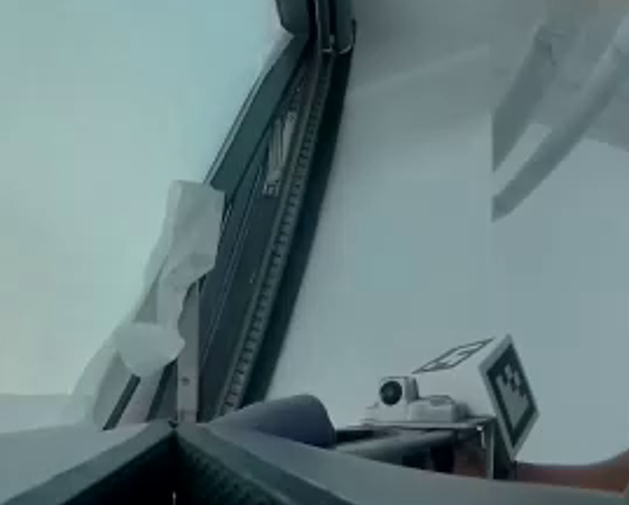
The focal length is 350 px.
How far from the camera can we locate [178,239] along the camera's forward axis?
0.438 meters

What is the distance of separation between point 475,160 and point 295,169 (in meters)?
0.296

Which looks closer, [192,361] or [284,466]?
[284,466]

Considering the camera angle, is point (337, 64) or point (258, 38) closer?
point (258, 38)

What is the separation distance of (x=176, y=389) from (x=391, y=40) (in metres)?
0.738

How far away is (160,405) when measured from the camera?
0.463 metres

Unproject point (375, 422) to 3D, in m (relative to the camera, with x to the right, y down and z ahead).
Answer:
(0.049, 0.120, 0.255)

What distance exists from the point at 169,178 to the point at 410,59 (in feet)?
1.706

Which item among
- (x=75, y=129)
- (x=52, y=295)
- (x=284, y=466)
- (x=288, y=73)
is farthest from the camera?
(x=288, y=73)

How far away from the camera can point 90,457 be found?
0.068 meters

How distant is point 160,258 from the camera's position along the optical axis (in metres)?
0.424

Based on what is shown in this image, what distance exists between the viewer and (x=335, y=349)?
0.509 m

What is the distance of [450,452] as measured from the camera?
204 mm

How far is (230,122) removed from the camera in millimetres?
533

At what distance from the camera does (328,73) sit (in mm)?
606

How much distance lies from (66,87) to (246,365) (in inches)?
15.43

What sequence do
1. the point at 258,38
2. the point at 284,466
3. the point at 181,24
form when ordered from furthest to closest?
1. the point at 258,38
2. the point at 181,24
3. the point at 284,466

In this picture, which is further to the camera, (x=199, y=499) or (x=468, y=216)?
(x=468, y=216)

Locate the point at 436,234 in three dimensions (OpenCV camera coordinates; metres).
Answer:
(0.181, -0.025, 0.555)

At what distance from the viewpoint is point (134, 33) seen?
0.278 metres

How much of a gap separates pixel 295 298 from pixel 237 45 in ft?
1.256

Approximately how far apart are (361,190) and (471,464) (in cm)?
43.5

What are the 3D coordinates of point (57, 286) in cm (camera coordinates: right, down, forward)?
(-25.2, 3.7, 28.8)
